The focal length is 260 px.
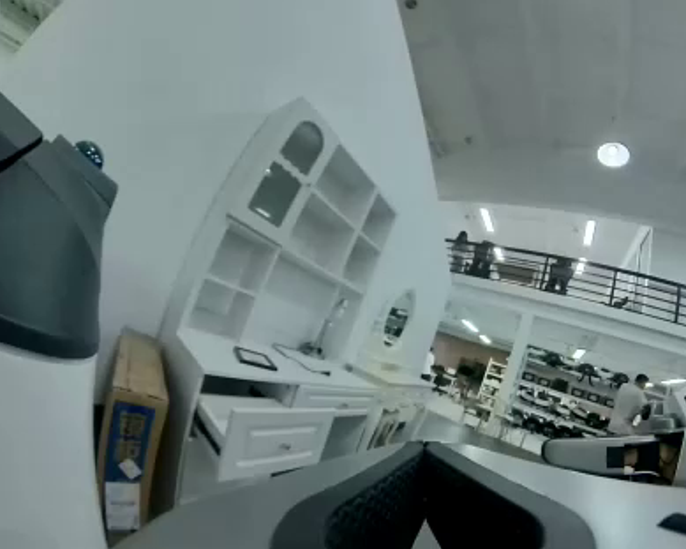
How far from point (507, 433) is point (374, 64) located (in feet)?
17.063

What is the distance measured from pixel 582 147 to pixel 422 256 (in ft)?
14.189

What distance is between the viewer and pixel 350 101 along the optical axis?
66.49 inches

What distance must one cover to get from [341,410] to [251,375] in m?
0.530

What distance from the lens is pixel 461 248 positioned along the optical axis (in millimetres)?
5146

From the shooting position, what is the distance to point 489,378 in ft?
14.878

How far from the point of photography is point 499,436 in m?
3.411

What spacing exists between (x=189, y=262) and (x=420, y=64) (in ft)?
17.074

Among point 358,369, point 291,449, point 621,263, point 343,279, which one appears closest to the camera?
point 291,449

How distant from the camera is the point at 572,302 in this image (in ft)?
10.957

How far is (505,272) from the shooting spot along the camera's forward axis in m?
4.452

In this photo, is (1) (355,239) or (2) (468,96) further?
(2) (468,96)

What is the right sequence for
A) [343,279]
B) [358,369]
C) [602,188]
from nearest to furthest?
[343,279]
[358,369]
[602,188]

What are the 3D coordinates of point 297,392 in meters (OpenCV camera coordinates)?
(-0.198, 0.460, 1.022)

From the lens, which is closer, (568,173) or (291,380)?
(291,380)

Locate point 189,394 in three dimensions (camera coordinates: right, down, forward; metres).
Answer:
(-0.504, 0.357, 0.788)

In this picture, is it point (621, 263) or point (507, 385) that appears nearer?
point (507, 385)

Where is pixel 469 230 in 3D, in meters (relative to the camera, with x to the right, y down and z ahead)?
(3.105, -1.184, 6.144)

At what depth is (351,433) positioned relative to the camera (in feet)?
4.643

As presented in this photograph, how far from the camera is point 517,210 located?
17.163 feet

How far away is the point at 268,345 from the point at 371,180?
3.756 feet

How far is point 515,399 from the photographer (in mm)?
3522

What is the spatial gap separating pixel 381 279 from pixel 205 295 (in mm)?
1349
